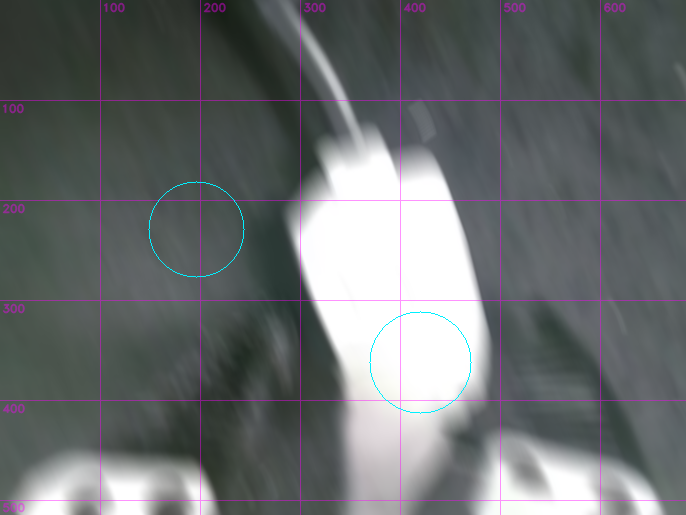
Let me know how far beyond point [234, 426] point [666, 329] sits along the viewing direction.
Approx. 4.8 centimetres.
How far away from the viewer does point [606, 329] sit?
Approx. 13.5 centimetres.
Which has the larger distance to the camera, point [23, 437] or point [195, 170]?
Point [23, 437].
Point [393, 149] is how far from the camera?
Approx. 10.7 centimetres.
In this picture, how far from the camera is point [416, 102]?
Approx. 10.3 centimetres.
